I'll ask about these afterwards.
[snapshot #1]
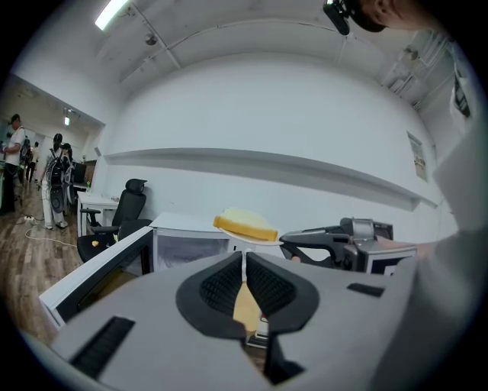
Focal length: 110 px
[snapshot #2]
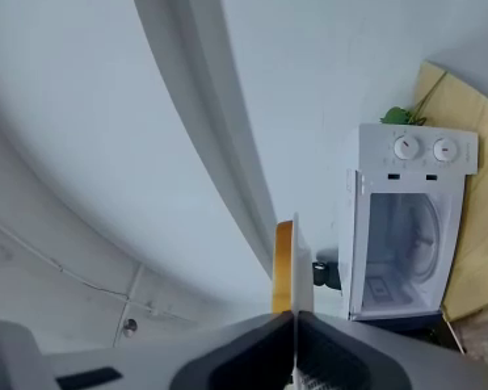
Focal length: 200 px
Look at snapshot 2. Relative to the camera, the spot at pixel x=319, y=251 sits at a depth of 56.1in.
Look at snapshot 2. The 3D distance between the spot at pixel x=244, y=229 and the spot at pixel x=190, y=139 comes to 24.9in.
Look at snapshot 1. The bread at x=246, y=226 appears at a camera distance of 7.2in.
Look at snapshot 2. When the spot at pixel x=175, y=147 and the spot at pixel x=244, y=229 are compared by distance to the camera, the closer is the spot at pixel x=175, y=147.
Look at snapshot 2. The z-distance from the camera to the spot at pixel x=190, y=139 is 27.7in.
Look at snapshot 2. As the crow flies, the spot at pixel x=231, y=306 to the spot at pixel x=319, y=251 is 97.3in.
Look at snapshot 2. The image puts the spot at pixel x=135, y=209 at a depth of 48.4in.
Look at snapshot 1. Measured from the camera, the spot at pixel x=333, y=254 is 5.3in away.
